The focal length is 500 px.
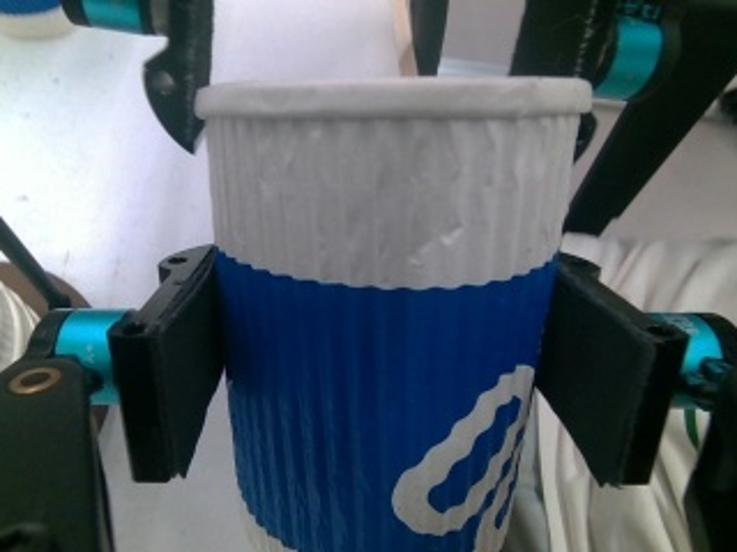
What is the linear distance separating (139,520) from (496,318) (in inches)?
6.55

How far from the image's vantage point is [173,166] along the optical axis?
0.25 meters

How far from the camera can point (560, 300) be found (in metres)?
0.09

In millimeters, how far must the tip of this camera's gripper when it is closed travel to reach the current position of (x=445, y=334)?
48

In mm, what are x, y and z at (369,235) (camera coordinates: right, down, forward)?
(0, -5, 63)

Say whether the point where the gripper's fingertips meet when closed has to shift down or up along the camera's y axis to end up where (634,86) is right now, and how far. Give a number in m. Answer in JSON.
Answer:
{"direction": "up", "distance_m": 0.044}

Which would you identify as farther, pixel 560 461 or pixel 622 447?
pixel 560 461

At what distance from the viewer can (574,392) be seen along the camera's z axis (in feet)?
0.27

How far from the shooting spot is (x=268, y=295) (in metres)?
0.07

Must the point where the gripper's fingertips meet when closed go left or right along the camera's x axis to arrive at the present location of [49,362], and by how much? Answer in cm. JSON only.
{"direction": "left", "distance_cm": 4.4}

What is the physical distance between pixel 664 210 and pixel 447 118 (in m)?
1.16

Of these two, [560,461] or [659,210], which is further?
[659,210]

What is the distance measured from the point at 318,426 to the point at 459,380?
21 mm

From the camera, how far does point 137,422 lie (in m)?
0.07

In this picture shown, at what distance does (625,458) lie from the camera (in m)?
0.07

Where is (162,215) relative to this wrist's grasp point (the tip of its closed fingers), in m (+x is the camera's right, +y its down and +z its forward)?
(-0.099, -0.037, 0.118)

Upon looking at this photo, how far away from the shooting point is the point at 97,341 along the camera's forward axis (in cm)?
6.9

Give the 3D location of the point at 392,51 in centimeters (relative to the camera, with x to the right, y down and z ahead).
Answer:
(1.4, -13.9, 31.0)

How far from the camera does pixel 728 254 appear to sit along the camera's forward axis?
323 millimetres

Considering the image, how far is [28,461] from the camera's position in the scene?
0.05 metres

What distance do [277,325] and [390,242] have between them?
2.1 cm

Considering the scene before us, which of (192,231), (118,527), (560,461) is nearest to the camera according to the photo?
(118,527)

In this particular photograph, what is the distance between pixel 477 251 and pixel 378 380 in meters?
0.02

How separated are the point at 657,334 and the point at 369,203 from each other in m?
0.04

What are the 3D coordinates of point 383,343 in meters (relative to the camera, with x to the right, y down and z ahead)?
(0.002, 0.009, 0.067)

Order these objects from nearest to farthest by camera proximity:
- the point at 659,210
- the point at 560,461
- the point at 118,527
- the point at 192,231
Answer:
the point at 118,527, the point at 192,231, the point at 560,461, the point at 659,210
